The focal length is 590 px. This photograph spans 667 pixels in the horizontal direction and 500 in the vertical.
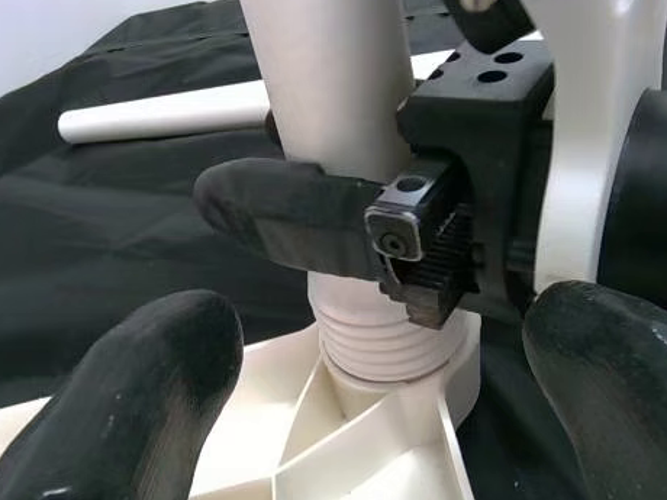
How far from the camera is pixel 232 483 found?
16.1 cm

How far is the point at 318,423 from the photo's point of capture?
0.584ft

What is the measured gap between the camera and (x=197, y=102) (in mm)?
380

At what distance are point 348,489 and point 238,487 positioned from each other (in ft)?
0.11

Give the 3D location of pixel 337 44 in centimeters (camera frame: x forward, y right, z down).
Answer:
(12.3, 0.1, -4.2)

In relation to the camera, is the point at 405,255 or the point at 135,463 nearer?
the point at 135,463

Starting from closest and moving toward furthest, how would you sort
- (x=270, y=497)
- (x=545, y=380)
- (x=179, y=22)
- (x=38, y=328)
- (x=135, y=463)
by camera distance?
(x=135, y=463) → (x=545, y=380) → (x=270, y=497) → (x=38, y=328) → (x=179, y=22)

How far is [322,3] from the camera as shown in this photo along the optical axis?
0.390 feet

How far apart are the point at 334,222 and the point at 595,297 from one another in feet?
0.19

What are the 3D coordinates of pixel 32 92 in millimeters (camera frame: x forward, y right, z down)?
(511, -260, -136)

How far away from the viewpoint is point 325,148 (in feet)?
0.45

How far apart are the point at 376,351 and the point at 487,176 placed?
2.73 inches

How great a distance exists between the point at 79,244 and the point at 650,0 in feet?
0.95

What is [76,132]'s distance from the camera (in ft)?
1.34

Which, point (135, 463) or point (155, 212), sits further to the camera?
point (155, 212)

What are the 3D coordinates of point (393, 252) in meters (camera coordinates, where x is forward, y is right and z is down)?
(0.116, 0.012, 0.001)

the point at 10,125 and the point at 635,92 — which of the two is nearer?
the point at 635,92

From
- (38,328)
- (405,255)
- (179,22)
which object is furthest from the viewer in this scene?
(179,22)

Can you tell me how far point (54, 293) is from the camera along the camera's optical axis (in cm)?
28.1

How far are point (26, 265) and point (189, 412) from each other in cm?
27.1

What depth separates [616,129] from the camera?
0.10 m

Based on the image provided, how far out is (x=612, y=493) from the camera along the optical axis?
0.240 feet

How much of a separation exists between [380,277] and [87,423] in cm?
7.9
